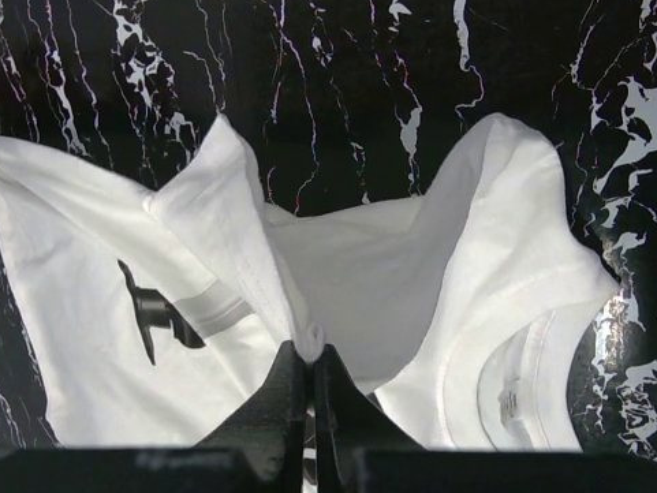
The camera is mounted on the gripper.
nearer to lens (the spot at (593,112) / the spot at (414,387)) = the spot at (593,112)
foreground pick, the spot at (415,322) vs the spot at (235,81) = the spot at (415,322)
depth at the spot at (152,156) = 445 mm
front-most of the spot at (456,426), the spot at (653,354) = the spot at (653,354)
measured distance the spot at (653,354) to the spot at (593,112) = 139 mm
